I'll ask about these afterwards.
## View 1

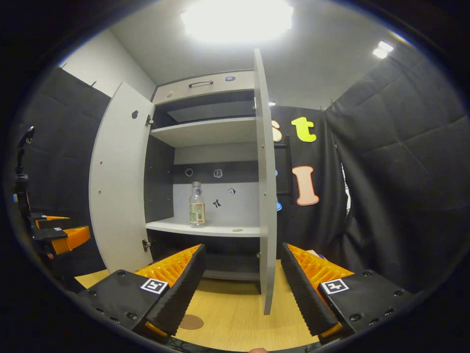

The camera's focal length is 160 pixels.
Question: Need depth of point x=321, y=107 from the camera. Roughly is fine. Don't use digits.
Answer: One hundred nineteen centimetres.

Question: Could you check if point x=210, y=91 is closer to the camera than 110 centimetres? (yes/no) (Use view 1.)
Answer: Yes.

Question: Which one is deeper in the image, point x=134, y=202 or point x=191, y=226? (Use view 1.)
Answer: Point x=191, y=226.

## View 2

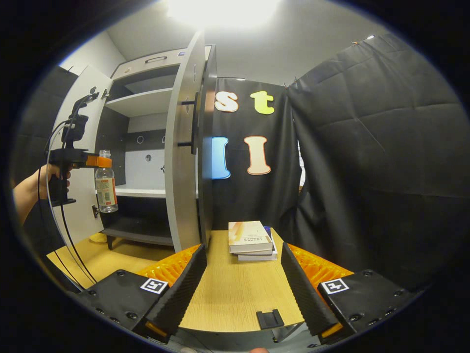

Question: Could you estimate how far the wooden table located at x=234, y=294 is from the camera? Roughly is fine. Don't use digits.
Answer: Thirty-seven centimetres.

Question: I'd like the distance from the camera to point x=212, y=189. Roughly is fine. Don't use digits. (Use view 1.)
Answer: Seventy-six centimetres.

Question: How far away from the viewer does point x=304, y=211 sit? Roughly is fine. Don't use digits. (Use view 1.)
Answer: Ninety-one centimetres.

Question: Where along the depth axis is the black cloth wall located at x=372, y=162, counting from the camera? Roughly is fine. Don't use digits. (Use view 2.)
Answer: Forty-eight centimetres.

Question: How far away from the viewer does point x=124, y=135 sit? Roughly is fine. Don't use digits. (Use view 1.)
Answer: Forty-two centimetres.

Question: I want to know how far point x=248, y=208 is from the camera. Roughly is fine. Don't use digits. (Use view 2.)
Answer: Ninety-nine centimetres.

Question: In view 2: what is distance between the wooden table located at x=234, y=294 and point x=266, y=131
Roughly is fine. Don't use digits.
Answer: One hundred seven centimetres.

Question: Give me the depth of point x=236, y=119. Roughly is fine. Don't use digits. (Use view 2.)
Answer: One hundred one centimetres.

